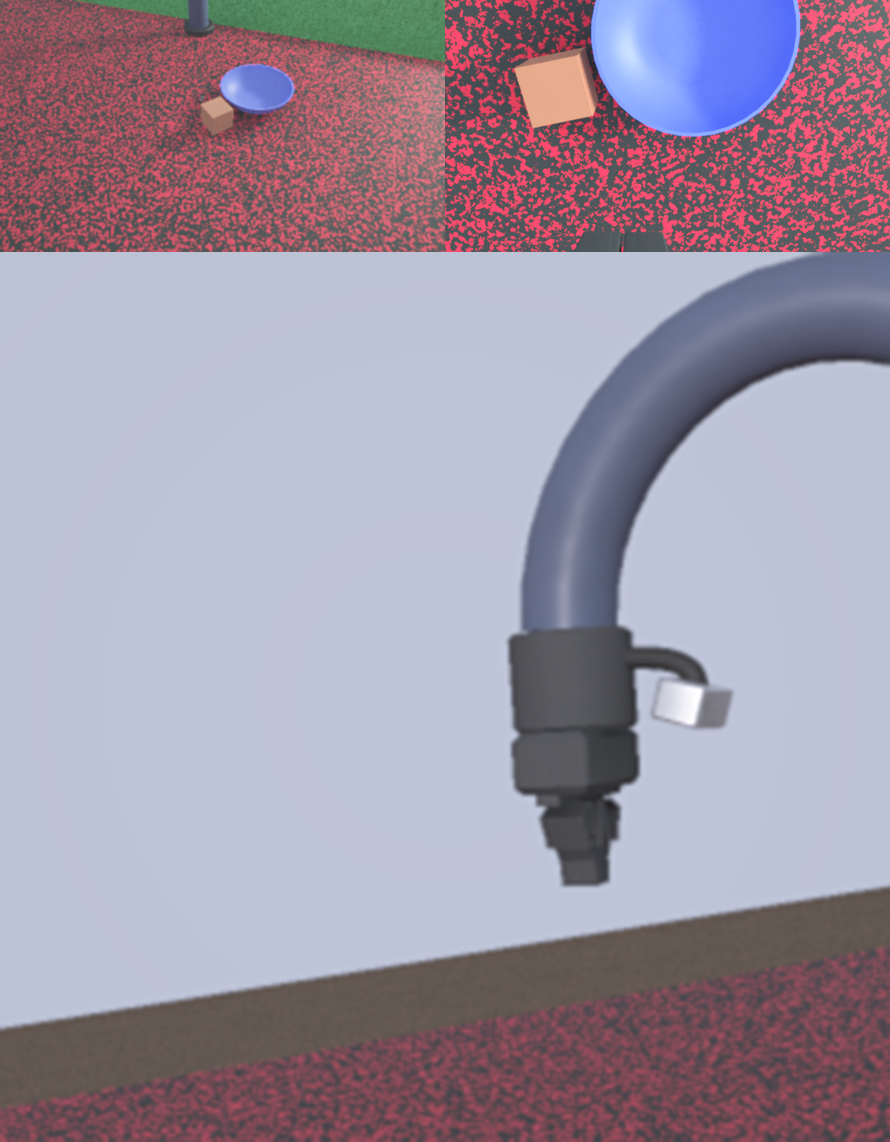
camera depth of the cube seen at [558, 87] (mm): 300
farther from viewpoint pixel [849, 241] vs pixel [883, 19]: pixel [849, 241]
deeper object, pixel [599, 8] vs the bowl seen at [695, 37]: bowl seen at [695, 37]
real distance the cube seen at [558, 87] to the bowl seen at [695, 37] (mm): 123
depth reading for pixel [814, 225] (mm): 412
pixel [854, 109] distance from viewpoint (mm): 375
